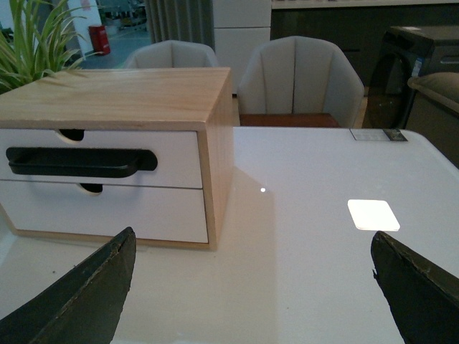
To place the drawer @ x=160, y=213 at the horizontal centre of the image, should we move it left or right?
right
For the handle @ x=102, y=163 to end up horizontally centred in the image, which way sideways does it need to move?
right
